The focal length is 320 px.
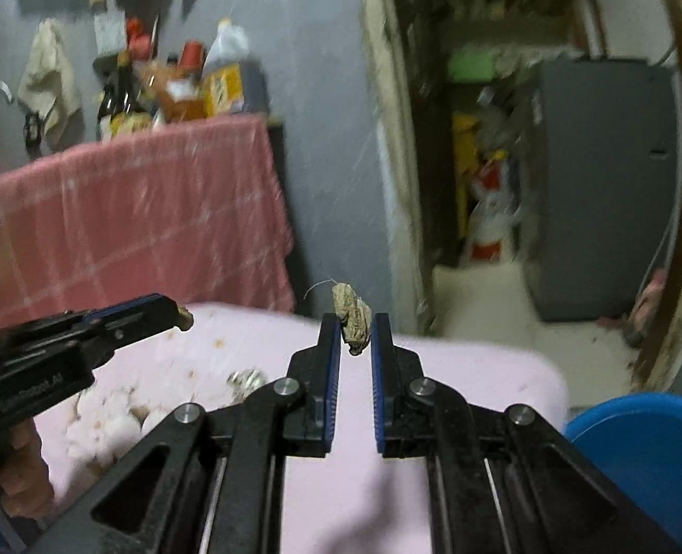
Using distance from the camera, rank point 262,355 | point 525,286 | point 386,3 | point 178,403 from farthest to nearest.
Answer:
point 525,286
point 386,3
point 262,355
point 178,403

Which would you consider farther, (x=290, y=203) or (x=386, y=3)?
(x=290, y=203)

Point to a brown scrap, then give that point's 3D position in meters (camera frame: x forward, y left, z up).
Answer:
[353, 317], at (0.130, -0.005, -0.017)

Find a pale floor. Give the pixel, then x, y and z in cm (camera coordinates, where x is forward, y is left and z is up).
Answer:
(494,299), at (115.9, -60.0, -9.8)

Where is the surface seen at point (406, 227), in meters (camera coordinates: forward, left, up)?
(0.631, -0.131, 0.099)

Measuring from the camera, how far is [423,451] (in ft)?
0.232

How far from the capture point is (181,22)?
1.944 feet

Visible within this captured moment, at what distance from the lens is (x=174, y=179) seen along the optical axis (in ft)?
1.323

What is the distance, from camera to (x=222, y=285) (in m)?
0.515

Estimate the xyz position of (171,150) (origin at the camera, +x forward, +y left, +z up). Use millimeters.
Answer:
(387, 245, 175)

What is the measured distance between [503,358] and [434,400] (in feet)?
0.654

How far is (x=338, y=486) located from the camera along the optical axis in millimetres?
165

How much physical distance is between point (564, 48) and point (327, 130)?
5.241 feet

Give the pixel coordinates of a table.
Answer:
(463, 382)

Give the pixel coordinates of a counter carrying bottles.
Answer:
(150, 200)

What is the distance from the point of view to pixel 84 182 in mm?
280

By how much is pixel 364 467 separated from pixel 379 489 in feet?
0.064

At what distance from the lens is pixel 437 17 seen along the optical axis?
1264 millimetres

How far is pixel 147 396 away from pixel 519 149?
1436 mm

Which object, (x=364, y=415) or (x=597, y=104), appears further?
(x=597, y=104)

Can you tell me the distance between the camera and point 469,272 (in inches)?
54.85
